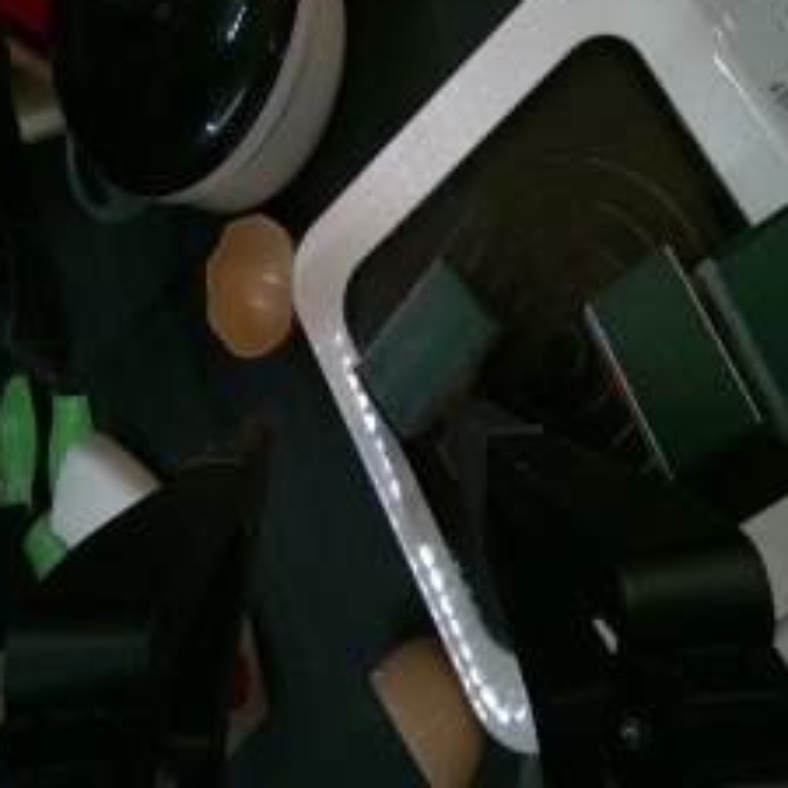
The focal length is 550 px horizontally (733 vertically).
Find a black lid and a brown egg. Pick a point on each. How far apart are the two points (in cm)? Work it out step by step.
Black lid: pixel (173, 19), depth ≈ 19.4 cm
Brown egg: pixel (418, 684), depth ≈ 18.9 cm
Difference in the image plane ≈ 19.7 cm
Depth difference = 19.4 − 18.9 = 0.5 cm
Total distance = √(difference in the image plane² + depth difference²) = √(19.7² + 0.5²) = 19.7 cm
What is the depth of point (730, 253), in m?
0.127
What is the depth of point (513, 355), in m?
0.182
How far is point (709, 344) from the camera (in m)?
0.128
